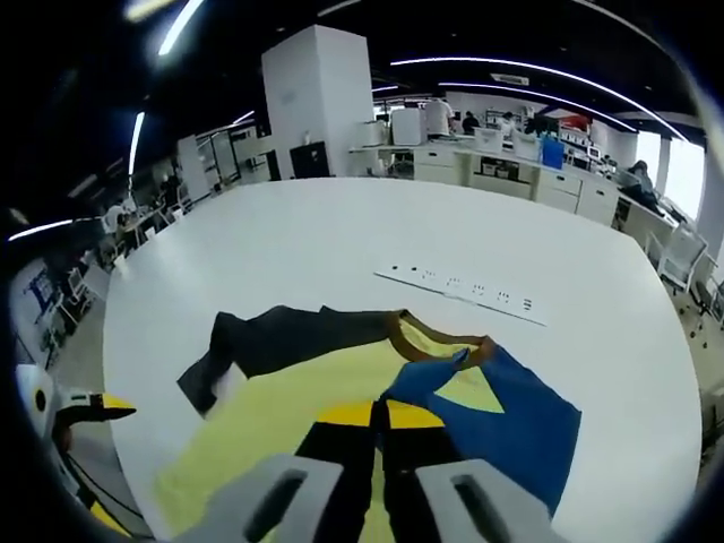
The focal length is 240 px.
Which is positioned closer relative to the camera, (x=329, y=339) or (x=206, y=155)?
(x=329, y=339)

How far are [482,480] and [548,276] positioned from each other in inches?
17.09

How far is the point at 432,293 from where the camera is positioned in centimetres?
35.7

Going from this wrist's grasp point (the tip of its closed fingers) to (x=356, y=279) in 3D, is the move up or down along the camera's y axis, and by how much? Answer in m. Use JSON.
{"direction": "up", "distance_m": 0.072}

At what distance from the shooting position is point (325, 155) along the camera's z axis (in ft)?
7.320

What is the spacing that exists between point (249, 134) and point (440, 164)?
214.86 inches

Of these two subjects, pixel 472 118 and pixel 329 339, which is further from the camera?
pixel 472 118

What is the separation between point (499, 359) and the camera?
24.3 centimetres

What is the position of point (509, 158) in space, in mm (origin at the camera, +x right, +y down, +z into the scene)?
(1102, -1067, 1499)

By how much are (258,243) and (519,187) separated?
399.9 centimetres

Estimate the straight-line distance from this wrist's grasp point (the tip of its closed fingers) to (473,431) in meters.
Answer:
0.129

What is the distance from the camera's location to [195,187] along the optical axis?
4.174m

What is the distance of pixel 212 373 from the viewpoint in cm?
26.1

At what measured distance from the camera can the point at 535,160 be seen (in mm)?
1490

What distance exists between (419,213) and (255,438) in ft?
1.965

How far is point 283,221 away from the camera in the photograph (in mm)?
669

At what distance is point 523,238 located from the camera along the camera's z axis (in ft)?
1.538

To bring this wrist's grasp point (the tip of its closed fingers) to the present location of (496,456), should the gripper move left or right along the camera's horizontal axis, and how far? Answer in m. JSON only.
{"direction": "right", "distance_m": 0.101}

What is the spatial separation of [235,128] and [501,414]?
694.4 centimetres

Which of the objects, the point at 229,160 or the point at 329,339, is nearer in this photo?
the point at 329,339

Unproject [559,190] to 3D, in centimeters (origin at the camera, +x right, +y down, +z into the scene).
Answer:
(151.0, -81.0, 138.4)

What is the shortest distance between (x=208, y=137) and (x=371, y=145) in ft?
16.633

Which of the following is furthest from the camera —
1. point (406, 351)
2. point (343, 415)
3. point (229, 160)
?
point (229, 160)

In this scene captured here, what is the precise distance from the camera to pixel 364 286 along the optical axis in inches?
15.09

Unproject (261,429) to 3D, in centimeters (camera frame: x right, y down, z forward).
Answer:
(-12.2, 15.2, 20.6)

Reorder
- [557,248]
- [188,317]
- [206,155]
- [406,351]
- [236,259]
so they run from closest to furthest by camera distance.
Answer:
[406,351] < [188,317] < [557,248] < [236,259] < [206,155]

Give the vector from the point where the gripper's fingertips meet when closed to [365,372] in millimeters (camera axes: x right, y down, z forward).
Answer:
(-21, 38, 129)
